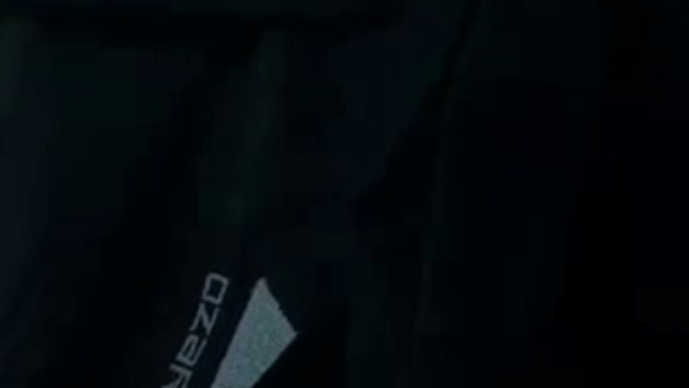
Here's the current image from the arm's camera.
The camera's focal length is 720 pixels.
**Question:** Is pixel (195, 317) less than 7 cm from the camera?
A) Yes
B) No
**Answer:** B

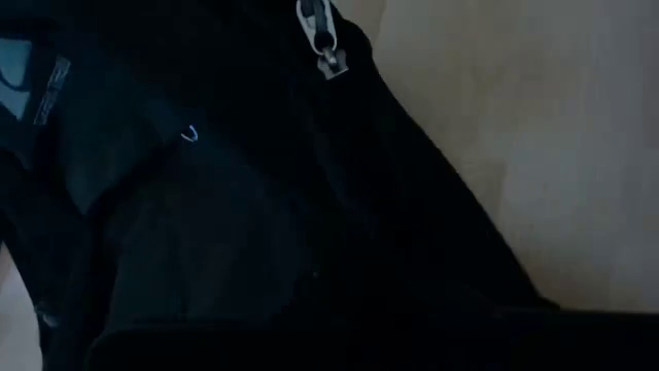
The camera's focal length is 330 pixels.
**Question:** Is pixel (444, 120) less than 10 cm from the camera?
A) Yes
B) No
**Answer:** B

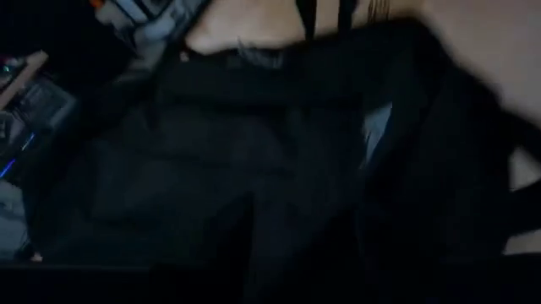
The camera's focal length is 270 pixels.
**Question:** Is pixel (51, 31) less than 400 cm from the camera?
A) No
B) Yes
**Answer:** B

